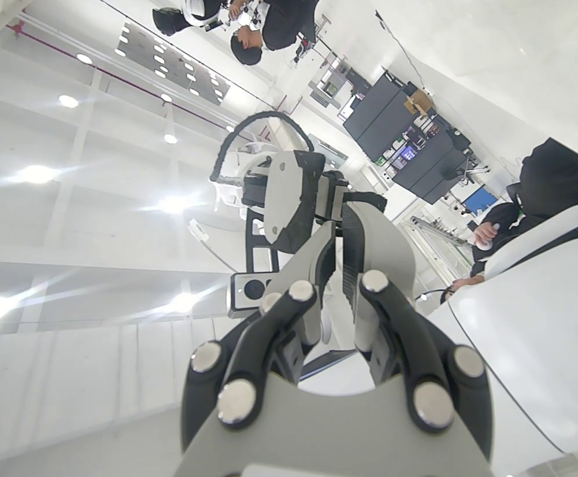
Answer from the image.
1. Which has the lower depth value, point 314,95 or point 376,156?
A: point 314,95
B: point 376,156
B
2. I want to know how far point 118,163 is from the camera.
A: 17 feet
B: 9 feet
A
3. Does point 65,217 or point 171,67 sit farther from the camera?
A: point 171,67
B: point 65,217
A
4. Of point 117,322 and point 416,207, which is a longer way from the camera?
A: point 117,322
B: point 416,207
B
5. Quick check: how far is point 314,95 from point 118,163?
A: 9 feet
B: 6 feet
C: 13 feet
C
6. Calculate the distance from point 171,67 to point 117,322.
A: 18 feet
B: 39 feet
A
